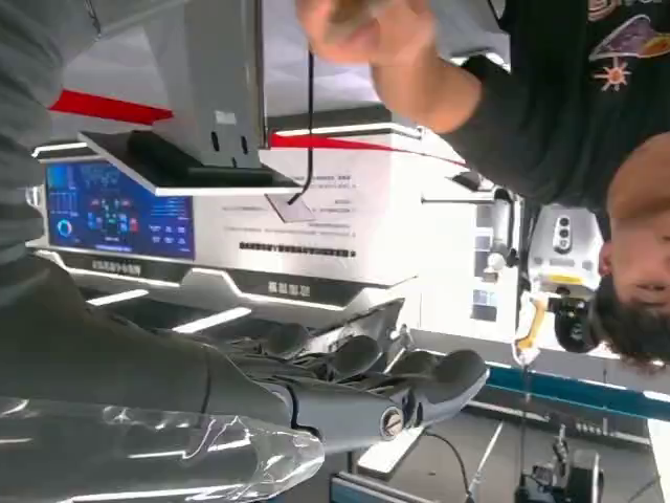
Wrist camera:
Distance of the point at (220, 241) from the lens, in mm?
6008 millimetres
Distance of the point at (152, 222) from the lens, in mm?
6396 millimetres
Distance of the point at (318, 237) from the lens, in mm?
5440 millimetres
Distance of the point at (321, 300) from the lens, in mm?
5605 millimetres
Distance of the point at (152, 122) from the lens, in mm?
1106 millimetres
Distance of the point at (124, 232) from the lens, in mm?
6651 millimetres
